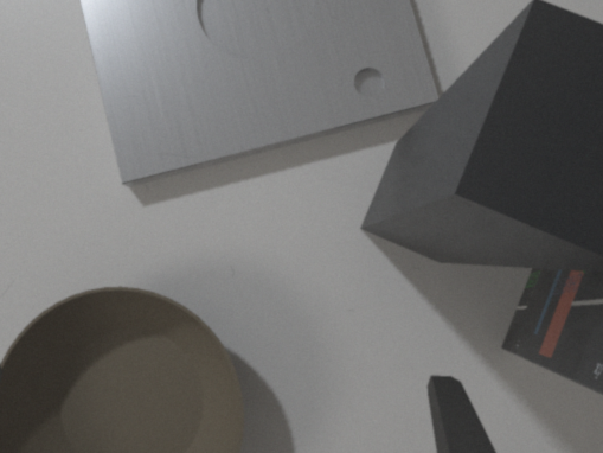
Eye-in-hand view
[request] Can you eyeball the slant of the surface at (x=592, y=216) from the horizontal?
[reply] 0°
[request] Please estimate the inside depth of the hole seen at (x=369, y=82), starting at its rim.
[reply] 0.4 cm
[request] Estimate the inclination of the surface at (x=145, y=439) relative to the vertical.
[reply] 90°
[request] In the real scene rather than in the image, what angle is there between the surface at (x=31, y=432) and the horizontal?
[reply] 48°
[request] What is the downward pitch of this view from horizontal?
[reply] 87°
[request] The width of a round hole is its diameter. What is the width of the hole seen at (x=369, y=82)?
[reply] 1.3 cm
